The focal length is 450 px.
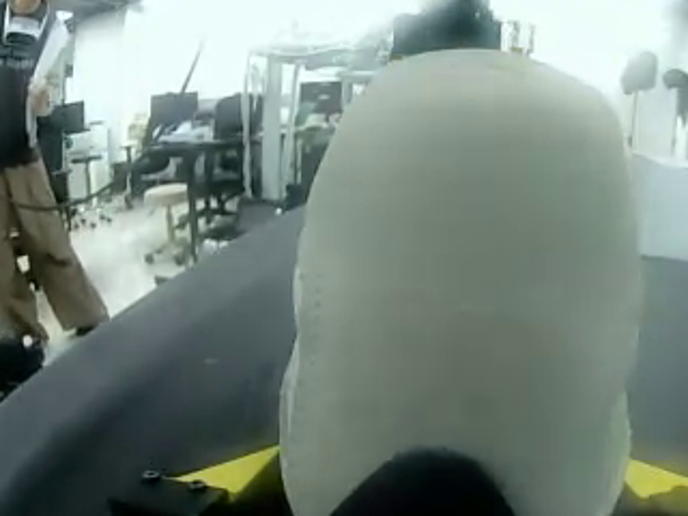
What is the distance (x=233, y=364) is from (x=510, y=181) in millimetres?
180

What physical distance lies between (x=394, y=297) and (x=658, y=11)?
548.4 cm

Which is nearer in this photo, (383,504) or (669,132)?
(383,504)

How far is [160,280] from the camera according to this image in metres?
2.410

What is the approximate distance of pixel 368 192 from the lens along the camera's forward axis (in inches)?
2.59

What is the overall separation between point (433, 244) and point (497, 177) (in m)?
0.013

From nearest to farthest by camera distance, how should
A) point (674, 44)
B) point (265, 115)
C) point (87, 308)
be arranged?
1. point (87, 308)
2. point (265, 115)
3. point (674, 44)

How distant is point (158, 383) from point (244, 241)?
0.234 metres

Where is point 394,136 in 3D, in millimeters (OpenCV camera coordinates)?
(7, -18, 64)

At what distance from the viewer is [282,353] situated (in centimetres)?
22.1

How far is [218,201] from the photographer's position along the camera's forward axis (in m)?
3.710

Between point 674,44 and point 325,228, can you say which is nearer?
point 325,228

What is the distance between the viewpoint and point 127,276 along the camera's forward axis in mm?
2542

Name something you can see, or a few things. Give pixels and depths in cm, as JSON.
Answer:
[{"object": "shoe", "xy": [463, 312], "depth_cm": 6.1}]

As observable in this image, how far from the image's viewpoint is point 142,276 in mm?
2538

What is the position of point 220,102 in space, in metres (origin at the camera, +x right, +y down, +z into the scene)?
(-1.171, -1.403, 3.879)

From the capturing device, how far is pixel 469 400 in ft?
0.199

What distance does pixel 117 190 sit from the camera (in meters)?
4.800
